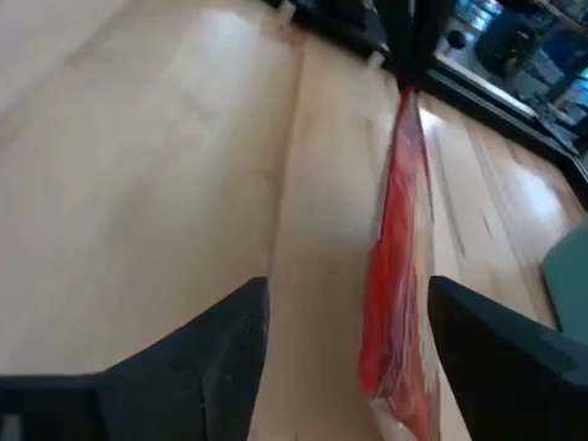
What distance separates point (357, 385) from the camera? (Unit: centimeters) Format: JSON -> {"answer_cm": 17.8}
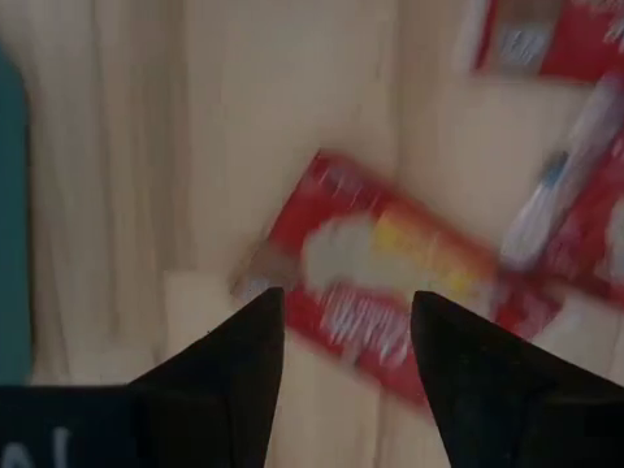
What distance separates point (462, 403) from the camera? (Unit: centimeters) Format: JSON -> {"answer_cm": 7.7}
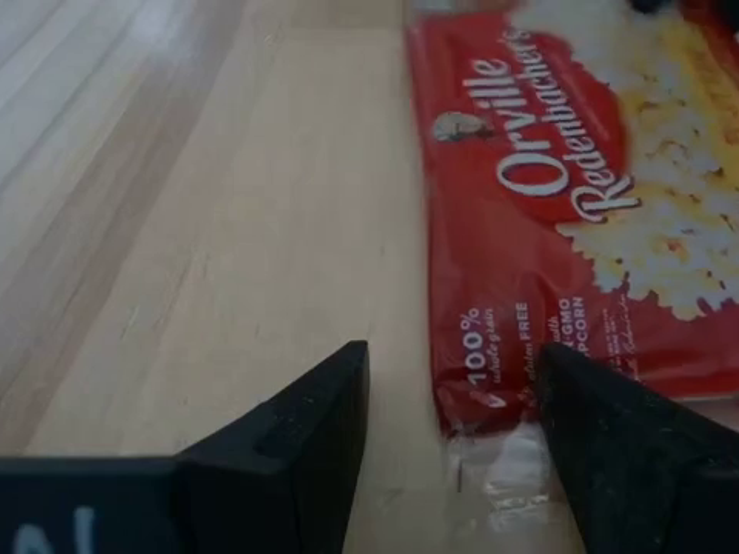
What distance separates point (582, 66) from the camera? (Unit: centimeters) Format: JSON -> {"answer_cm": 13.9}
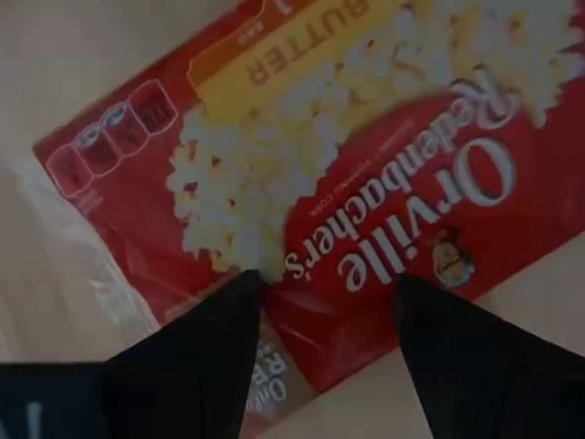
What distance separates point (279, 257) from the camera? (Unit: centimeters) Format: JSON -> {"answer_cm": 11.0}
